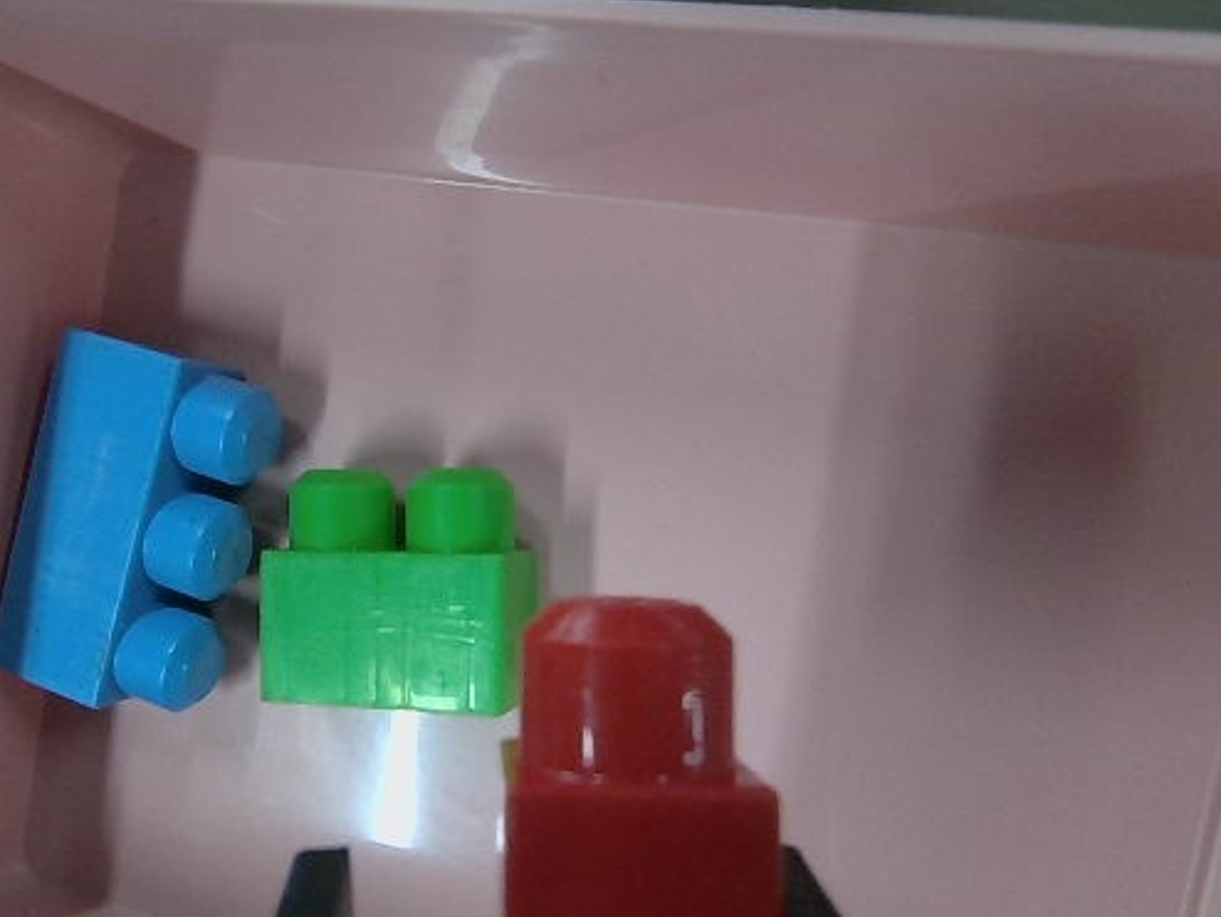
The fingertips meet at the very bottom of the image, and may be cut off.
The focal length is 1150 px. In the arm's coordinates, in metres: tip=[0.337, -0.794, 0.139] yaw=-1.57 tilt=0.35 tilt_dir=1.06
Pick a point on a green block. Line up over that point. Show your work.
Green block: pixel (369, 629)
Spot straight below the gripper: (544, 908)
Gap right in the picture ≈ -0.068 m
Gap up in the picture ≈ 0.033 m
Picture right, in the arm's axes = (cos(yaw), sin(yaw)) = (cos(-1.57), sin(-1.57)) = (0.001, -1.000)
Picture up, in the arm's axes = (-sin(yaw), cos(yaw)) = (1.000, 0.001)
Move = gap right × picture right + gap up × picture up = -0.068 × (0.001, -1.000) + 0.033 × (1.000, 0.001) = (0.033, 0.068) m
Goal = tip + move = (0.337, -0.794) + (0.033, 0.068) = (0.370, -0.726) m
Distance to move = √(0.033² + 0.068²) = 0.076 m
Already lined up (within 0.02 m)? 0.076 ≥ 0.02, so no
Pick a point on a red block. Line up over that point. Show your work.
Red block: pixel (643, 876)
Spot straight below the gripper: (544, 908)
Gap right in the picture ≈ 0.017 m
Gap up in the picture ≈ 0.010 m
Picture right, in the arm's axes = (cos(yaw), sin(yaw)) = (cos(-1.57), sin(-1.57)) = (0.001, -1.000)
Picture up, in the arm's axes = (-sin(yaw), cos(yaw)) = (1.000, 0.001)
Move = gap right × picture right + gap up × picture up = 0.017 × (0.001, -1.000) + 0.010 × (1.000, 0.001) = (0.010, -0.017) m
Goal = tip + move = (0.337, -0.794) + (0.010, -0.017) = (0.347, -0.811) m
Distance to move = √(0.010² + (-0.017)²) = 0.01972 m
Already lined up (within 0.02 m)? 0.01972 < 0.02, so yes
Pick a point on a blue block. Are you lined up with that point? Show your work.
Blue block: pixel (134, 537)
Spot straight below the gripper: (544, 908)
Gap right in the picture ≈ -0.134 m
Gap up in the picture ≈ 0.058 m
Picture right, in the arm's axes = (cos(yaw), sin(yaw)) = (cos(-1.57), sin(-1.57)) = (0.001, -1.000)
Picture up, in the arm's axes = (-sin(yaw), cos(yaw)) = (1.000, 0.001)
Move = gap right × picture right + gap up × picture up = -0.134 × (0.001, -1.000) + 0.058 × (1.000, 0.001) = (0.058, 0.134) m
Goal = tip + move = (0.337, -0.794) + (0.058, 0.134) = (0.395, -0.660) m
Distance to move = √(0.058² + 0.134²) = 0.146 m
Lined up (within 0.02 m)? 0.146 ≥ 0.02, so no
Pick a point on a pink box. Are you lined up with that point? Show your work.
Pink box: pixel (836, 320)
Spot straight below the gripper: (544, 908)
Gap right in the picture ≈ 0.043 m
Gap up in the picture ≈ 0.104 m
Picture right, in the arm's axes = (cos(yaw), sin(yaw)) = (cos(-1.57), sin(-1.57)) = (0.001, -1.000)
Picture up, in the arm's axes = (-sin(yaw), cos(yaw)) = (1.000, 0.001)
Move = gap right × picture right + gap up × picture up = 0.043 × (0.001, -1.000) + 0.104 × (1.000, 0.001) = (0.104, -0.043) m
Goal = tip + move = (0.337, -0.794) + (0.104, -0.043) = (0.441, -0.837) m
Distance to move = √(0.104² + (-0.043)²) = 0.113 m
Lined up (within 0.02 m)? 0.113 ≥ 0.02, so no
